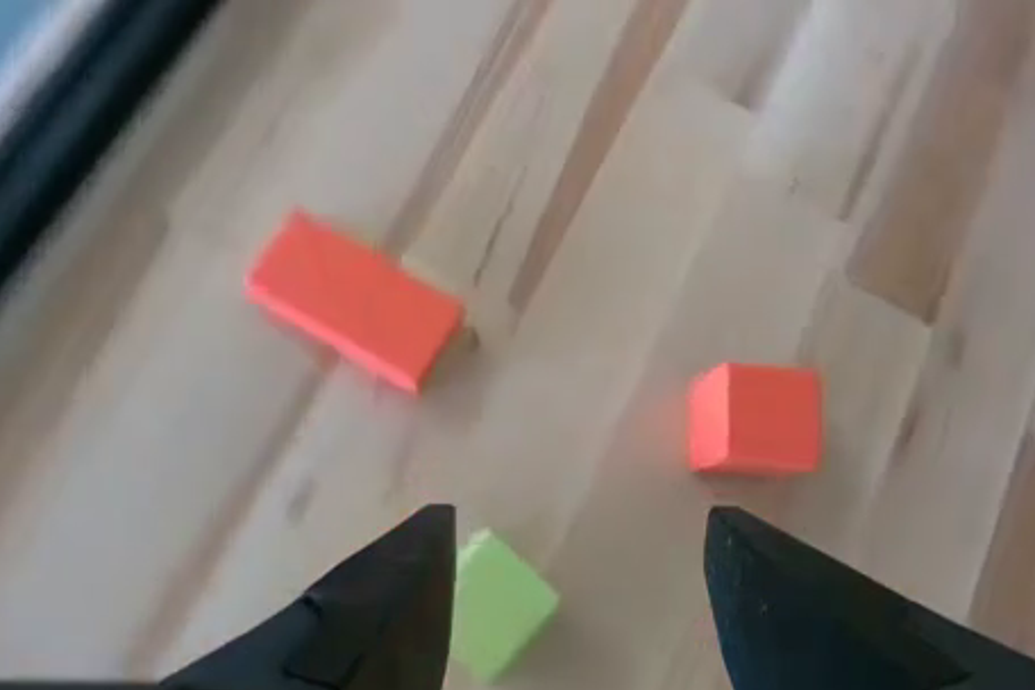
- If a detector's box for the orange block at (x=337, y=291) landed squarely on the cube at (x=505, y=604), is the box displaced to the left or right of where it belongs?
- Right
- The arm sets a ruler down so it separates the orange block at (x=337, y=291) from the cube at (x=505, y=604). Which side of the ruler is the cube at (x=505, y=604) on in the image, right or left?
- Right
